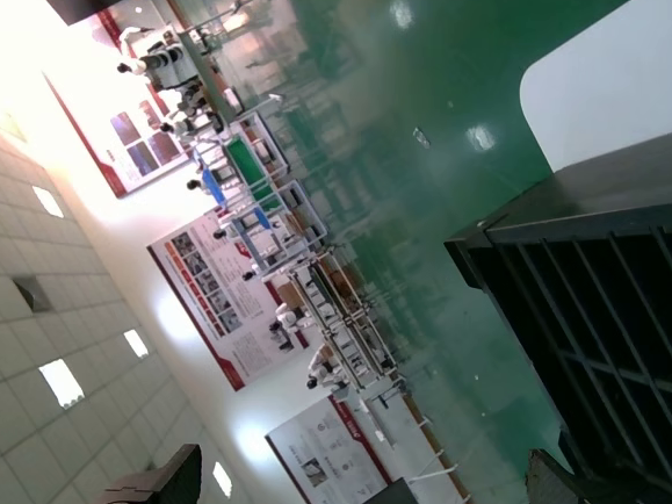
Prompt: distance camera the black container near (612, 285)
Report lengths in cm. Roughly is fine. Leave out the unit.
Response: 35

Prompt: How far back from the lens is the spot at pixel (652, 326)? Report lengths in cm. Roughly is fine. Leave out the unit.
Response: 35

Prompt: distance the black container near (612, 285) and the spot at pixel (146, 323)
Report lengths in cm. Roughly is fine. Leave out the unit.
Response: 767

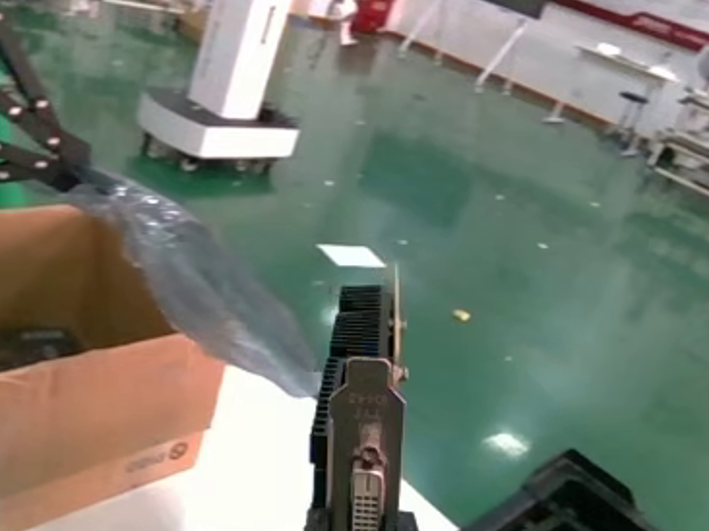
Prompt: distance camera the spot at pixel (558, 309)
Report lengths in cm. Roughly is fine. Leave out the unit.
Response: 335

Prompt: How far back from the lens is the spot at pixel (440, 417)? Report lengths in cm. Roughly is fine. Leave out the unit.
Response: 233

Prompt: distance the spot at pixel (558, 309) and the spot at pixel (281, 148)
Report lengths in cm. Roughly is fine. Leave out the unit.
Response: 147

